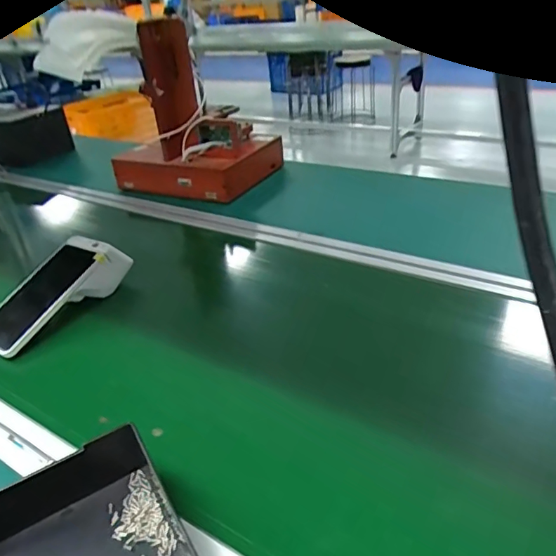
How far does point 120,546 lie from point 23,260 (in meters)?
1.010

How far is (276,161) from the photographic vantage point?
1000mm

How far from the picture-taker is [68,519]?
0.377 meters

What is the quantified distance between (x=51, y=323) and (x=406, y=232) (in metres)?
0.718

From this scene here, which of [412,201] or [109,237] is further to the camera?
[412,201]

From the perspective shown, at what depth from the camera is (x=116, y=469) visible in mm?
398

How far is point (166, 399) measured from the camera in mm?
509

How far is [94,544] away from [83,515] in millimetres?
31

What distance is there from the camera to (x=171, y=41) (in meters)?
0.851

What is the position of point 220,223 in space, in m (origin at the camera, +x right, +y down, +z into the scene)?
(-0.106, -0.101, 0.915)

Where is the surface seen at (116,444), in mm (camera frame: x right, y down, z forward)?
(-128, 133, 393)

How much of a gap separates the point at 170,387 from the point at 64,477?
15.9 centimetres

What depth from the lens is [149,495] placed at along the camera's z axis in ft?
1.271

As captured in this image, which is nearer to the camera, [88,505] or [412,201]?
[88,505]

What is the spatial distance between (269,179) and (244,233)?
128 mm

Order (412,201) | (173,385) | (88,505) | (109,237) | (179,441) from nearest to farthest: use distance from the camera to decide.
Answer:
(88,505) → (179,441) → (173,385) → (109,237) → (412,201)

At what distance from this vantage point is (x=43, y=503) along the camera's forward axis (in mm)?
373

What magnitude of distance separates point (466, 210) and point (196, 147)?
1.849 ft

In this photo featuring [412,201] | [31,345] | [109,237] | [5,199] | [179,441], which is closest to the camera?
[179,441]

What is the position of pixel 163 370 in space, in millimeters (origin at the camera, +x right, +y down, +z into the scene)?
(-125, 101, 539)

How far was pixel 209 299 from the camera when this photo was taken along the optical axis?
3.143 ft

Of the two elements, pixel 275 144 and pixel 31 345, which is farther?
pixel 275 144

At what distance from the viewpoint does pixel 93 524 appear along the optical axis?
369 millimetres
